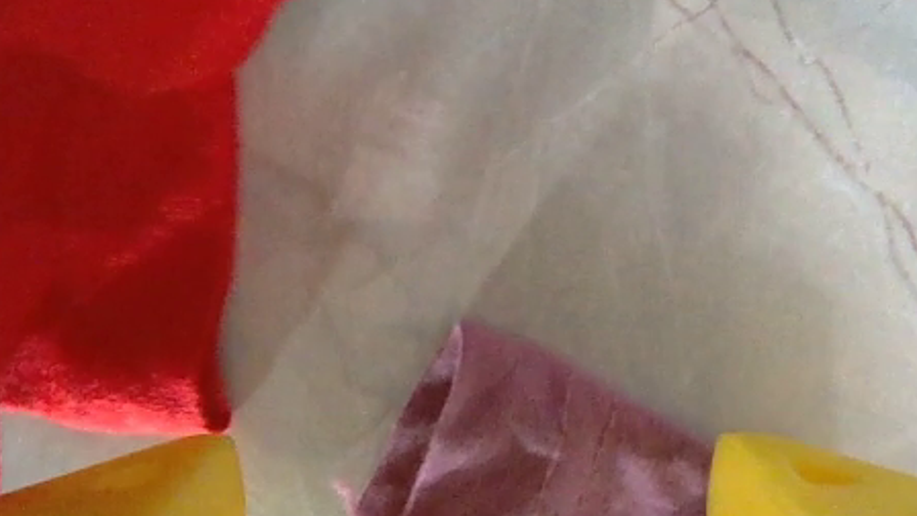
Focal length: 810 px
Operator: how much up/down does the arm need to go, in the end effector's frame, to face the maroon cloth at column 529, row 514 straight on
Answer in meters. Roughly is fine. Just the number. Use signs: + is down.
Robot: +0.01
